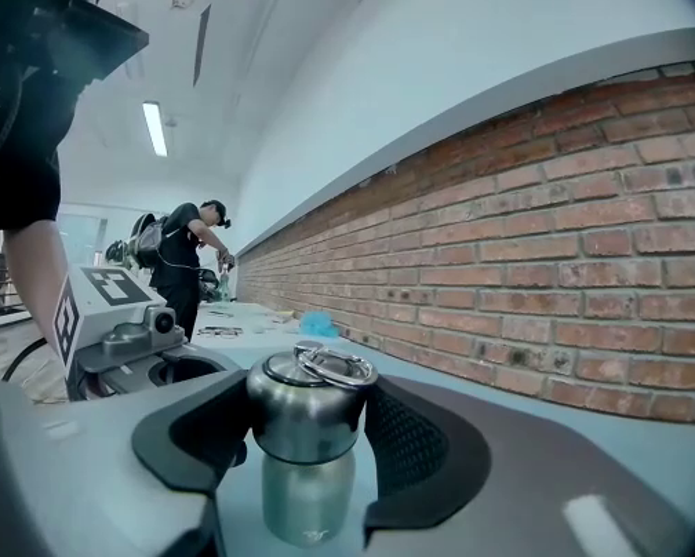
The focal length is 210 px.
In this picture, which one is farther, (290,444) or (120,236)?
(120,236)

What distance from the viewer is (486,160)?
1.505ft

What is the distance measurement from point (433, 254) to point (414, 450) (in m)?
0.580

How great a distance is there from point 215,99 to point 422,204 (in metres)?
2.753

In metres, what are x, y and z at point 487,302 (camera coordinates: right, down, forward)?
(0.329, 0.055, 0.453)

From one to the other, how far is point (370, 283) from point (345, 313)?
0.187m

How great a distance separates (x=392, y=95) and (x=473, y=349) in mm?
763

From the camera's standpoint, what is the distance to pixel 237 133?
2306 millimetres

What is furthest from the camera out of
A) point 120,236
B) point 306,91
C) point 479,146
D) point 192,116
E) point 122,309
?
point 120,236

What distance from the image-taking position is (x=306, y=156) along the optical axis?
3.351 feet

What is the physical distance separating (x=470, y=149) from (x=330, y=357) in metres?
0.654

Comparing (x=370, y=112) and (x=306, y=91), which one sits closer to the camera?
(x=370, y=112)

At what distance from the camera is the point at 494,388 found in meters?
0.406

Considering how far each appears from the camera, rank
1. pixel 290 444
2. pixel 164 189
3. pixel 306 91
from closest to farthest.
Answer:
pixel 290 444, pixel 306 91, pixel 164 189

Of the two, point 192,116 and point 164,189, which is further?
point 164,189

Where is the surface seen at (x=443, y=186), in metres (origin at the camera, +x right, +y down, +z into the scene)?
(0.282, -0.261, 0.562)

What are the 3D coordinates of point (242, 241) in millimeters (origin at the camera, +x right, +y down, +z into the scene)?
(-1364, -487, 2464)

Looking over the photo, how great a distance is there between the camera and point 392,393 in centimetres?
7.3

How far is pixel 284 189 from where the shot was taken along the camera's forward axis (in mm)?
1272

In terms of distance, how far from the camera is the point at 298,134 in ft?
3.841

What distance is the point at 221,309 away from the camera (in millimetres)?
1185

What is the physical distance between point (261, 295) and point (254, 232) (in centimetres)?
64.1

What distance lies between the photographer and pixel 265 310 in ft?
4.653
